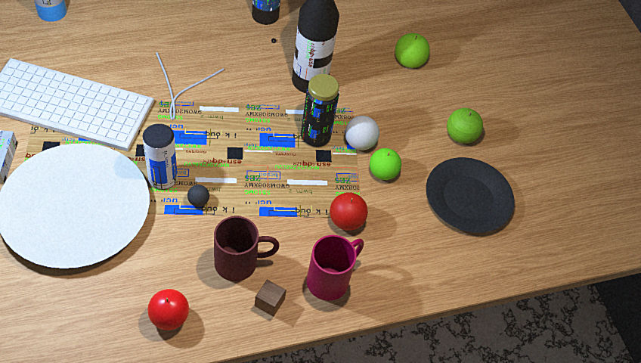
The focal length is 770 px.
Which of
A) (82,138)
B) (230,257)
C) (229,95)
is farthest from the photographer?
(229,95)

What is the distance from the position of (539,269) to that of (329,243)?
15.80 inches

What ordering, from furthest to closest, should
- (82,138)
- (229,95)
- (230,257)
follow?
(229,95), (82,138), (230,257)

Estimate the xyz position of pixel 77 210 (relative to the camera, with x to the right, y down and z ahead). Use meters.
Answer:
(-0.430, 0.051, 1.363)

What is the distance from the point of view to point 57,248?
1.31m

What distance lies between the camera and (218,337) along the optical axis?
4.145ft

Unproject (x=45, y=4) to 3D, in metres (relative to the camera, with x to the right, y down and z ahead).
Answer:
(-0.562, -0.362, 1.575)

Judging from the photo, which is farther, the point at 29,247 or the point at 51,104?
the point at 51,104

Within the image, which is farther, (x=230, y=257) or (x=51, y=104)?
(x=51, y=104)

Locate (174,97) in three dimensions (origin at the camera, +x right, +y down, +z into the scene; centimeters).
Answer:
(-28.9, -16.6, 153.0)

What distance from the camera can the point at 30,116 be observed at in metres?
1.45

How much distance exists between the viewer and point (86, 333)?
1.24 meters

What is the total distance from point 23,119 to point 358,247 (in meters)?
0.68

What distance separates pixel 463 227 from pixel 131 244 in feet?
1.96

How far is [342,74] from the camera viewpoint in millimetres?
1619

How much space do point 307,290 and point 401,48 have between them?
0.57 m

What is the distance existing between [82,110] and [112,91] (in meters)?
0.07

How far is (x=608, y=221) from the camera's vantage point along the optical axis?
1479 millimetres

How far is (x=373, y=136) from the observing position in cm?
146.7

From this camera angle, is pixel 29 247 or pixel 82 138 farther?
pixel 82 138

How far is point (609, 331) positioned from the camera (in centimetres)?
207.7

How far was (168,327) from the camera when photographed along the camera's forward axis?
122.9cm

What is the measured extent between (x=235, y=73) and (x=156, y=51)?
0.565ft
